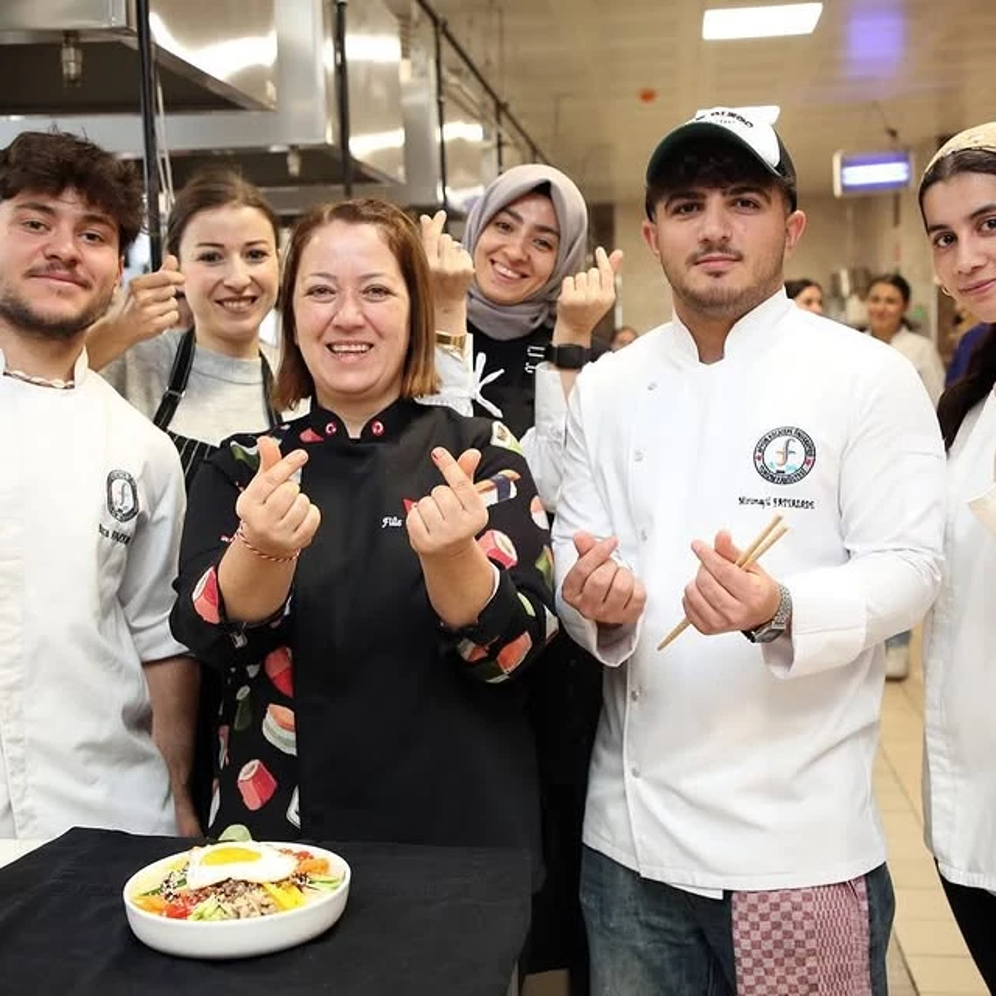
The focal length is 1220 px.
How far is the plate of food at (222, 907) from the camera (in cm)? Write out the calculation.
Edge pixels: (122, 897), (348, 897)
True size: about 20.4 cm
Apparent size = 348 - 122 = 226 px
Depth = focal length * true size / apparent size = 1220 * 20.4 / 226 = 110.1 cm
